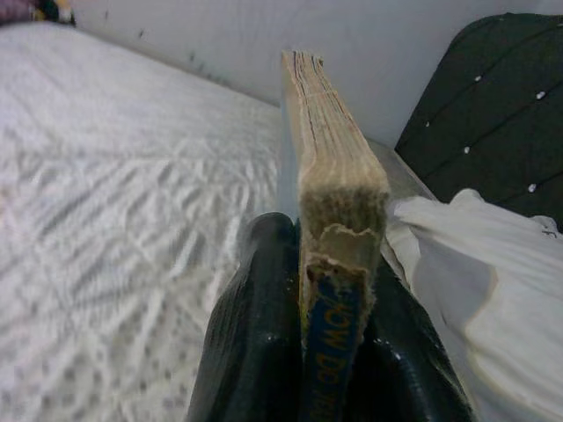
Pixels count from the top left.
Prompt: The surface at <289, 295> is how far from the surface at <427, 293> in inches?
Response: 19.4 in

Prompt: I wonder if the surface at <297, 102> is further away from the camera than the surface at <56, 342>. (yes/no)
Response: no

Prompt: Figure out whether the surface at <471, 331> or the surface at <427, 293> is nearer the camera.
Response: the surface at <471, 331>

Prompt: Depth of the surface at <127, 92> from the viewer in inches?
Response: 34.4 in

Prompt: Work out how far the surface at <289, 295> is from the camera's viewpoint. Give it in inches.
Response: 2.6 in

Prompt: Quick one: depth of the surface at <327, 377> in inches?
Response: 2.4 in

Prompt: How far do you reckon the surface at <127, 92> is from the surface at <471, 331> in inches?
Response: 34.4 in

